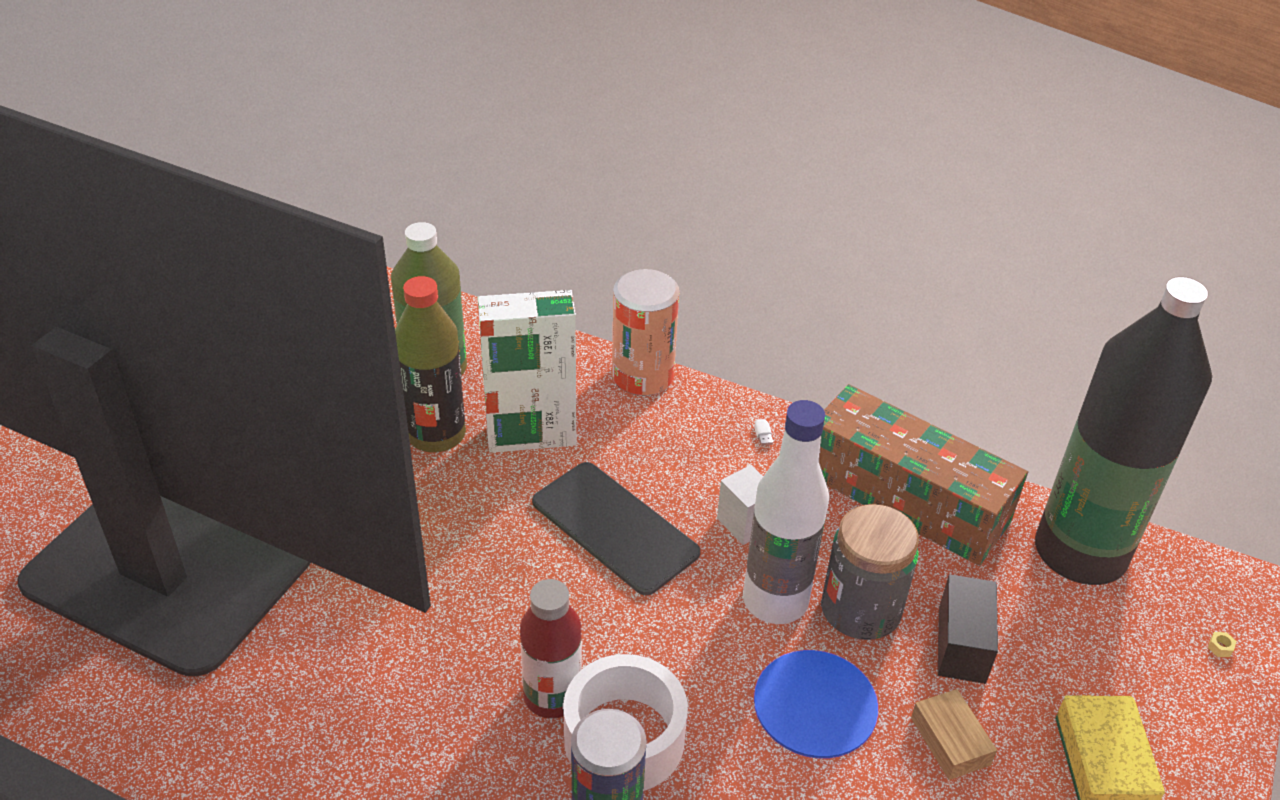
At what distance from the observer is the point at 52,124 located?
0.846 m

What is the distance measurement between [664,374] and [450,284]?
238 millimetres

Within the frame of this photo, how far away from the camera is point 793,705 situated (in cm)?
108.8

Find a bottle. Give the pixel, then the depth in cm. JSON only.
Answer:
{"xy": [549, 648], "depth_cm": 101.2}

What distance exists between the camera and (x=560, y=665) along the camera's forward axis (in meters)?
1.028

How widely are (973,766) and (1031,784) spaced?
4.9 cm

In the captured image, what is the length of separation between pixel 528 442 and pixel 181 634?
14.54 inches

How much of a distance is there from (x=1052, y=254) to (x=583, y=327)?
3.165 feet

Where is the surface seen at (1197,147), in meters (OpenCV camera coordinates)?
(1.247, -0.565, 2.911)

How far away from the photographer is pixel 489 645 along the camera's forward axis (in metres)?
1.128

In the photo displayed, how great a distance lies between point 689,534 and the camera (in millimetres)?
1226

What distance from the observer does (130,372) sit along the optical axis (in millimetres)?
986

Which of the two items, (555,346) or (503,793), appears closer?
(503,793)

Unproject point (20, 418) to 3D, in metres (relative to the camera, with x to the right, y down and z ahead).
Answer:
(-0.532, 0.016, 1.118)

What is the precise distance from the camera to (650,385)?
134.9 centimetres

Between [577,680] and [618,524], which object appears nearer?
[577,680]

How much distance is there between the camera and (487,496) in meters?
1.254

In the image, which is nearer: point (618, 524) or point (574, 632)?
point (574, 632)
